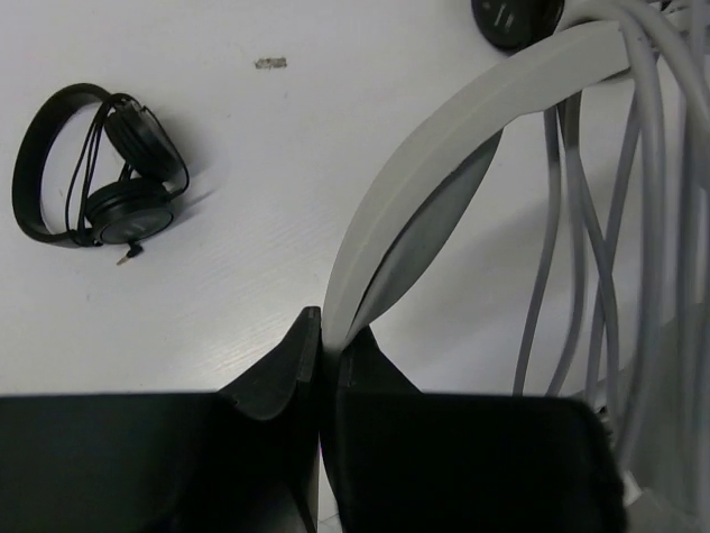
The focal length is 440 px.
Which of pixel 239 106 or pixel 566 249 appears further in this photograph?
pixel 239 106

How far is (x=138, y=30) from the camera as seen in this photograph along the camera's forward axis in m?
0.43

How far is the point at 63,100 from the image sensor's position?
0.41 metres

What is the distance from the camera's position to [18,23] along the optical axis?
0.45m

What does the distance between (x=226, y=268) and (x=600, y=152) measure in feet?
1.11

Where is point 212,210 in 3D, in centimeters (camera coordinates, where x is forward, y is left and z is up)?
(40.4, 13.0, 5.1)

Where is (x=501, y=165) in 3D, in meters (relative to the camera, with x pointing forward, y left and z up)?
(0.378, -0.126, 0.086)

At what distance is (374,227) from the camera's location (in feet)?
0.32

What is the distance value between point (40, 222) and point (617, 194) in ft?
1.69

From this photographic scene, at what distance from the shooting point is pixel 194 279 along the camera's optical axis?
0.40 meters

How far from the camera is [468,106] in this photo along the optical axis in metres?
0.09

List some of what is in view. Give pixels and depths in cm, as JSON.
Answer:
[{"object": "headband", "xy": [444, 144], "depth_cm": 9.3}]

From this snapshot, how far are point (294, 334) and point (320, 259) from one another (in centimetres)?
27.4

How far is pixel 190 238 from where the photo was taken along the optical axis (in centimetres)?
40.3

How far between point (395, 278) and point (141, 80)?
42.8 centimetres

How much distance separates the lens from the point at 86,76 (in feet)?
1.43

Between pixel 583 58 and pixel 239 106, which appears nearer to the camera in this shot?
pixel 583 58
